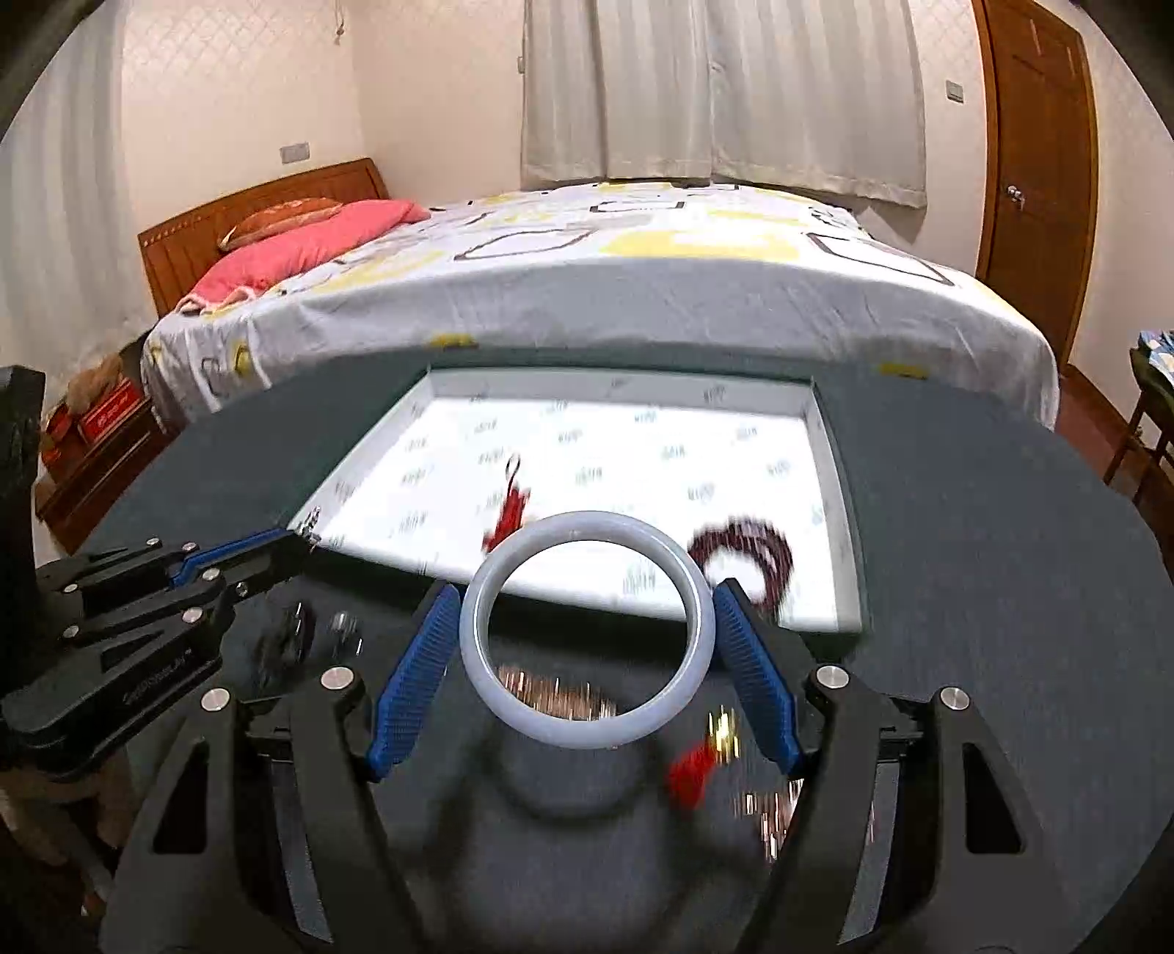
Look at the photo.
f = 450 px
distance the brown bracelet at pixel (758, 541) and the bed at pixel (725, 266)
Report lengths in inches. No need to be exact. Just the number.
14
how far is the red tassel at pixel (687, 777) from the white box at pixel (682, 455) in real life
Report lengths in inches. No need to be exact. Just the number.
8
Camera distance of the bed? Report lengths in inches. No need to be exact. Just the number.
17
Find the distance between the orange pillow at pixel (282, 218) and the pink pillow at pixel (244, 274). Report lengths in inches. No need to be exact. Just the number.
11
